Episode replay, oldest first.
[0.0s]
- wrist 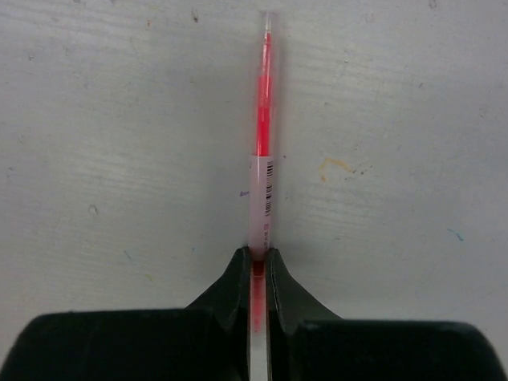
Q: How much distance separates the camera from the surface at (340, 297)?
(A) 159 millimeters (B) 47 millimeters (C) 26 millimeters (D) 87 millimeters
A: (A) 159 millimeters
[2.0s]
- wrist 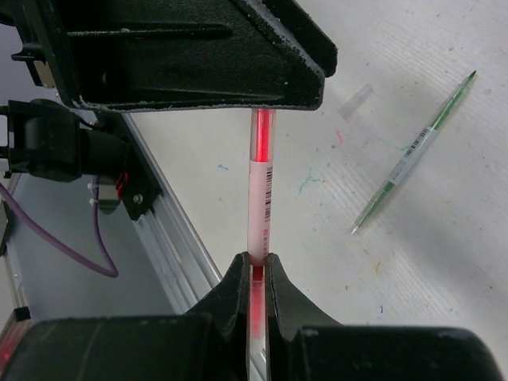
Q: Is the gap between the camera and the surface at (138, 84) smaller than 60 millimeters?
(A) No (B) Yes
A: (A) No
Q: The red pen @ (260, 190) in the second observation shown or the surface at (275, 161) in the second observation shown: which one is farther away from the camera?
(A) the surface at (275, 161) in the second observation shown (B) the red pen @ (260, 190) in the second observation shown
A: (A) the surface at (275, 161) in the second observation shown
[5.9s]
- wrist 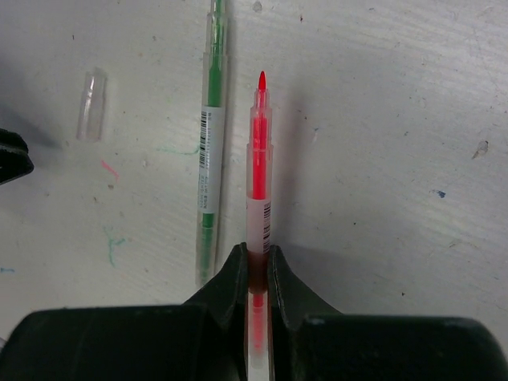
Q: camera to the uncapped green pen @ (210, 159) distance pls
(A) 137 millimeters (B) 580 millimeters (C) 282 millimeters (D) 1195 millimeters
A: (A) 137 millimeters
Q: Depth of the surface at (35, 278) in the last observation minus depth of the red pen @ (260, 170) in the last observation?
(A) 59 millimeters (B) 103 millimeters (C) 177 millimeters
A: (B) 103 millimeters
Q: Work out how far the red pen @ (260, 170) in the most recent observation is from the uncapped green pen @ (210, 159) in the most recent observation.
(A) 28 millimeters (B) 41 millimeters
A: (A) 28 millimeters
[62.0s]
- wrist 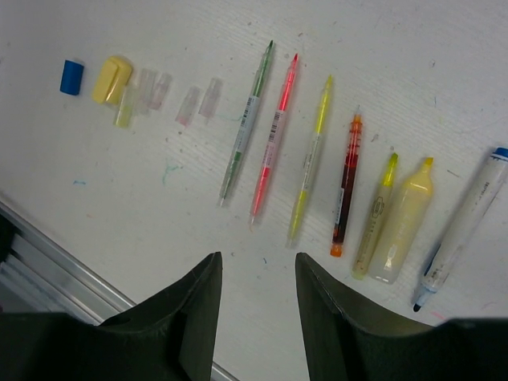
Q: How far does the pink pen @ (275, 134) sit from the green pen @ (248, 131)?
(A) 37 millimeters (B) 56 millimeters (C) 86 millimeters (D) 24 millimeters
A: (D) 24 millimeters
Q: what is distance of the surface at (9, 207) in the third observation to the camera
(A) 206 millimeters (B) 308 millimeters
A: (A) 206 millimeters
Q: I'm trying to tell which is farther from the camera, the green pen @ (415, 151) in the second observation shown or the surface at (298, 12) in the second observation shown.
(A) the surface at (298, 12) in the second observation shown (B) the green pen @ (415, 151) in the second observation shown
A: (B) the green pen @ (415, 151) in the second observation shown
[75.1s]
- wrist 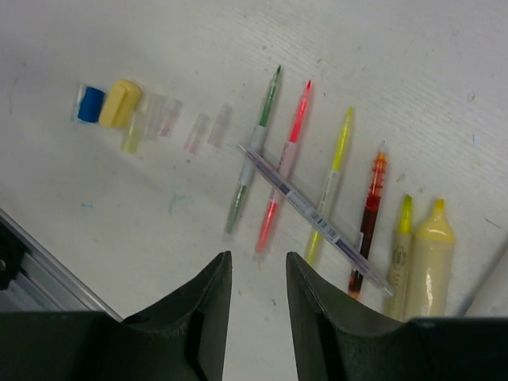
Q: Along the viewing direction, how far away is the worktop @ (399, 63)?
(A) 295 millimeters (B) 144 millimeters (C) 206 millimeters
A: (C) 206 millimeters
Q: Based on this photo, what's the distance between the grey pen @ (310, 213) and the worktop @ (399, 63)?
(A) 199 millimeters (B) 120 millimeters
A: (B) 120 millimeters
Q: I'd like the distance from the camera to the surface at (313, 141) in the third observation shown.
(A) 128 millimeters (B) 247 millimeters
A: (A) 128 millimeters
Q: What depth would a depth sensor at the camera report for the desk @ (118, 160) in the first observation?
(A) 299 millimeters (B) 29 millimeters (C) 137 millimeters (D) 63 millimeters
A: (C) 137 millimeters
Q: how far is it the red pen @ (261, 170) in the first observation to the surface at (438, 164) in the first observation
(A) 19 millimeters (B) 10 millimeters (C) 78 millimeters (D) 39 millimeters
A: (C) 78 millimeters
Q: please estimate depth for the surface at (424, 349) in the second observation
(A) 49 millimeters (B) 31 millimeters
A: (B) 31 millimeters
